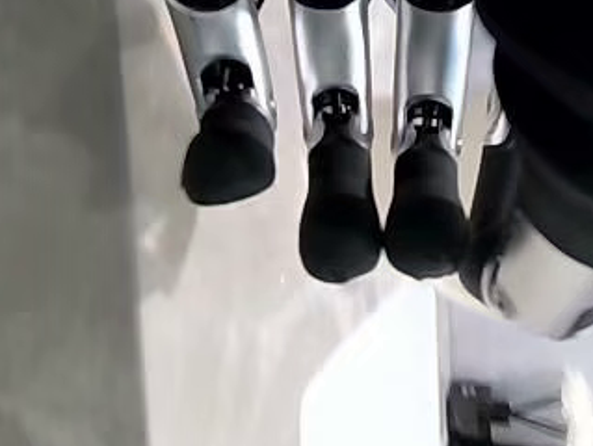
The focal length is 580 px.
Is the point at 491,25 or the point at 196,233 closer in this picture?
the point at 491,25

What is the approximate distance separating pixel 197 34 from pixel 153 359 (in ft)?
0.34

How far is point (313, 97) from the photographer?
0.513 ft

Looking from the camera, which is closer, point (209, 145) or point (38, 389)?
point (209, 145)

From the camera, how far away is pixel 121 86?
6.98 inches

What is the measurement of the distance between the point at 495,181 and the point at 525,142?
42 mm

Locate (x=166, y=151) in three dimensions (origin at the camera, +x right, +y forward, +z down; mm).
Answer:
(-37, 177, -21)

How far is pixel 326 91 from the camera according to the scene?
15.4 cm

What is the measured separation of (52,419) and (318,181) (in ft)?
0.40

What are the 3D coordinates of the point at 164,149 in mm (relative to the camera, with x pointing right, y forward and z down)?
(-37, 177, -21)

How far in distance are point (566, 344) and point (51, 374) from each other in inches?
20.20

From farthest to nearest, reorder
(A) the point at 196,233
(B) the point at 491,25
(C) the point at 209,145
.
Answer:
(A) the point at 196,233, (C) the point at 209,145, (B) the point at 491,25

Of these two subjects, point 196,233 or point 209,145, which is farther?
point 196,233

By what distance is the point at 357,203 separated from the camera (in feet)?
0.46

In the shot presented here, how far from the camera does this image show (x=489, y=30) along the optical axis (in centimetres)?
7.3

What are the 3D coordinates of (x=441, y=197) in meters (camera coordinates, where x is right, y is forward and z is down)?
(0.034, 0.132, -0.006)

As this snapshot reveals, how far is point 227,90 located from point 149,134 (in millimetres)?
47

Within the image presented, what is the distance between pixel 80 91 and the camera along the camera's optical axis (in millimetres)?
183

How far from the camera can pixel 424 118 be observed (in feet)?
0.48

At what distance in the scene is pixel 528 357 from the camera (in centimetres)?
58.0

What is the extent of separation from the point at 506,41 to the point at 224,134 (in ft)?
0.24

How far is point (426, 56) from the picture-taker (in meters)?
0.13

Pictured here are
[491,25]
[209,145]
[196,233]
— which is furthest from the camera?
[196,233]
